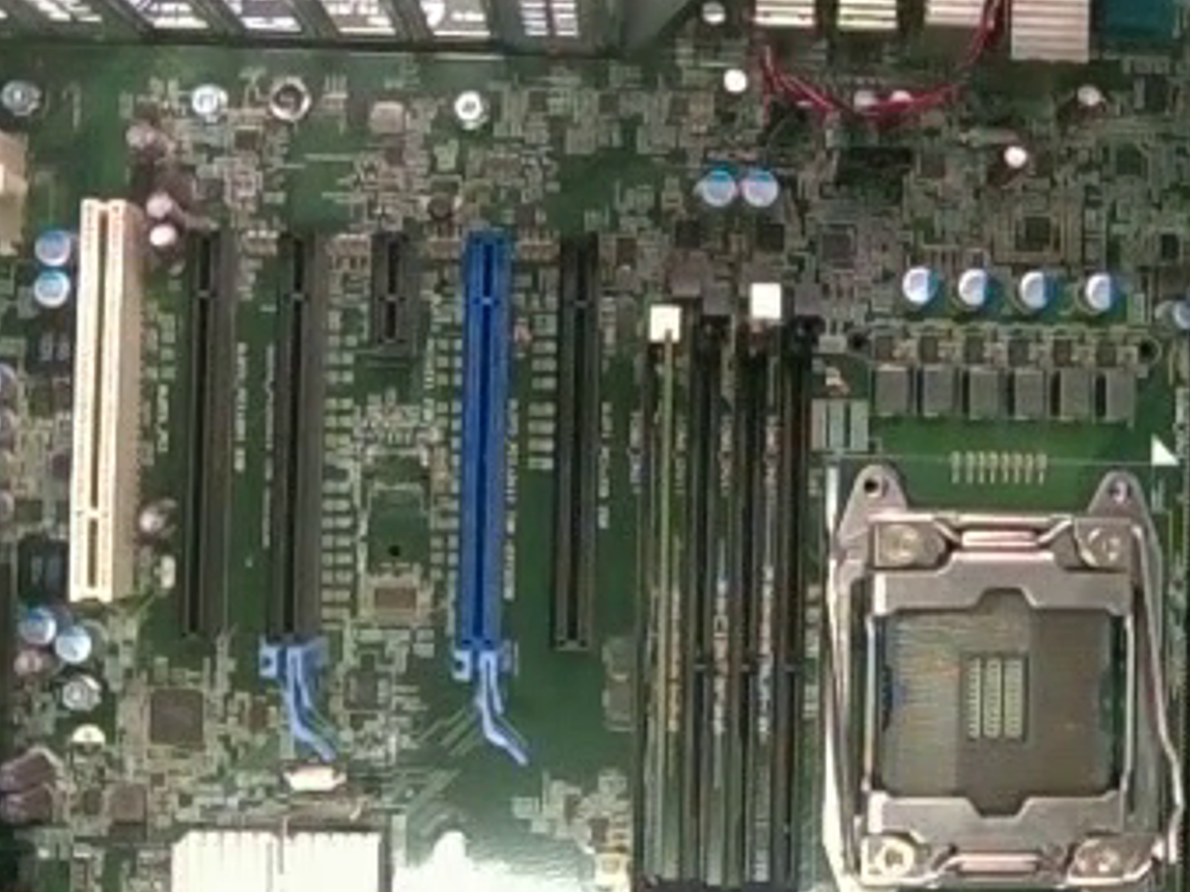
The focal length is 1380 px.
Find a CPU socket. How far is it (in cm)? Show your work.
Position in the image: (995, 732)
Edges: (1002, 515), (1002, 886)
Span in pixels = 886 − 515 = 371 px
Actual span ≈ 8.4 cm
Depth = focal length × actual span ÷ span in pixels = 1380 × 8.4 ÷ 371 = 31.2 cm
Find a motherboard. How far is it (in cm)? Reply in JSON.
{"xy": [460, 414], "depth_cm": 30.3}
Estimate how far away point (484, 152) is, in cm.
31.4
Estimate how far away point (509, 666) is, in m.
0.308
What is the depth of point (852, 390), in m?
0.315
